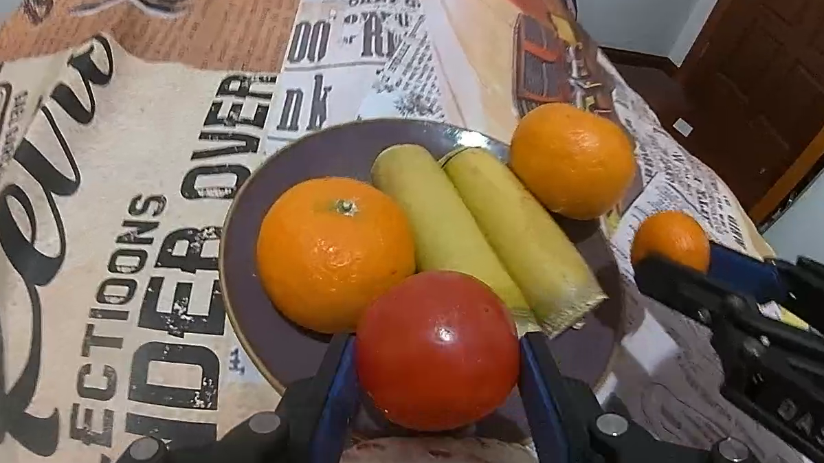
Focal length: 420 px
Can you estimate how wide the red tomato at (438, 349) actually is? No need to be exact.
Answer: 42 mm
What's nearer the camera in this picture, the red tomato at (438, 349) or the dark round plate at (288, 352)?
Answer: the red tomato
